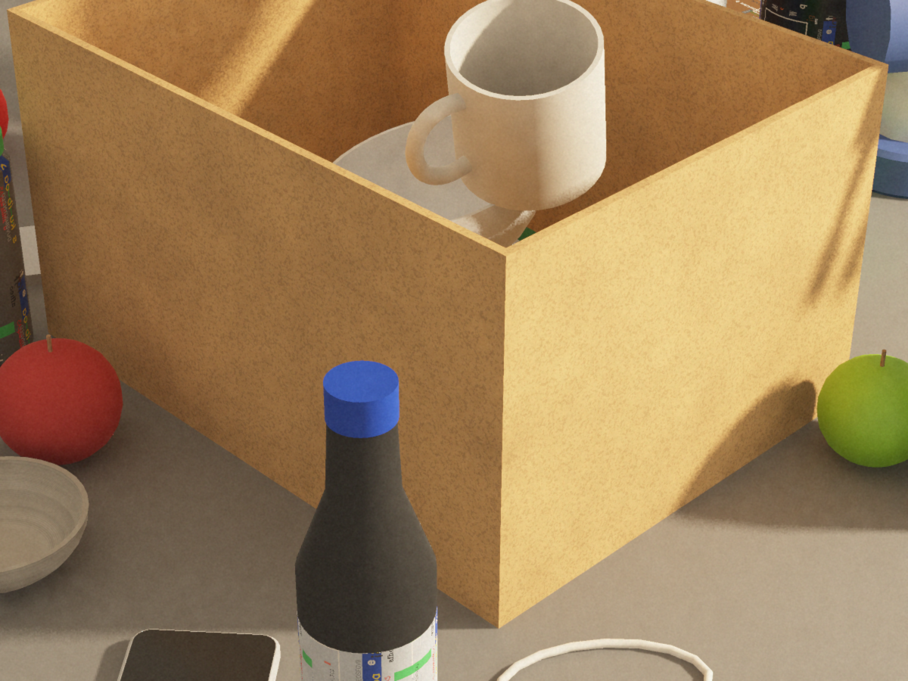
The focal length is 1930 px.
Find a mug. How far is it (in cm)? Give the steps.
Pixel: (520, 131)
Edge pixels: (430, 105), (604, 105)
Size in the image = 604 - 430 = 174 px
Physical size: about 9.7 cm
Distance = focal length * physical size / size in the image = 1930 * 9.7 / 174 = 107.6 cm
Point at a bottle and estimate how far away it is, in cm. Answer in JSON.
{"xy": [365, 545], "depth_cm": 78.5}
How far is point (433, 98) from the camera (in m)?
1.332
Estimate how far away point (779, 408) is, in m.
1.116
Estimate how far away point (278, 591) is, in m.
1.016
